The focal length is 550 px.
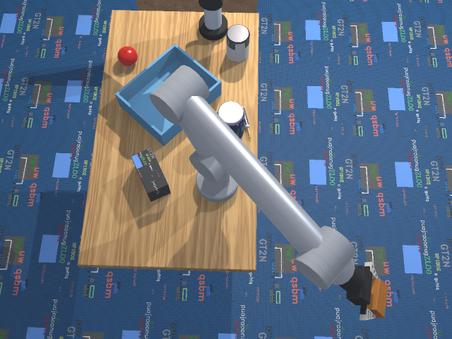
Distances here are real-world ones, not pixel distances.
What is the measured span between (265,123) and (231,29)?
971mm

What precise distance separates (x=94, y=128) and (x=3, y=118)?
451mm

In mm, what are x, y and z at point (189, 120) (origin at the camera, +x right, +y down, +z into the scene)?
(-84, -113, 1262)

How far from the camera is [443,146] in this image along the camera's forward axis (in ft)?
8.489

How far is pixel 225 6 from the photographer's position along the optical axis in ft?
7.790

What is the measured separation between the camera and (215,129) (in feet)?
4.095

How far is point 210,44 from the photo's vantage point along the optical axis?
1819 mm

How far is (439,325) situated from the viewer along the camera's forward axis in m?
2.279

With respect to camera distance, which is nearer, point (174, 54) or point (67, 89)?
point (174, 54)

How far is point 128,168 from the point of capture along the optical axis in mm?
1652

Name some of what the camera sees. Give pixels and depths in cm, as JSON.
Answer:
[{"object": "box", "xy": [150, 174], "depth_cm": 156.5}, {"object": "block", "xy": [378, 298], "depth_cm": 134.6}]

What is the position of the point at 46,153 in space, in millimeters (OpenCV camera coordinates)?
(-846, -75, 2586)

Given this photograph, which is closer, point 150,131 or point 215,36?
point 150,131

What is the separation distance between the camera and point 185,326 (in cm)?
228.3

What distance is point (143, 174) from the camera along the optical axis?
1.566 metres

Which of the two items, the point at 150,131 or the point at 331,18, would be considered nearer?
the point at 150,131

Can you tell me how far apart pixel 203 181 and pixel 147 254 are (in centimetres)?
26.0

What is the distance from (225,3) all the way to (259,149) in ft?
2.236
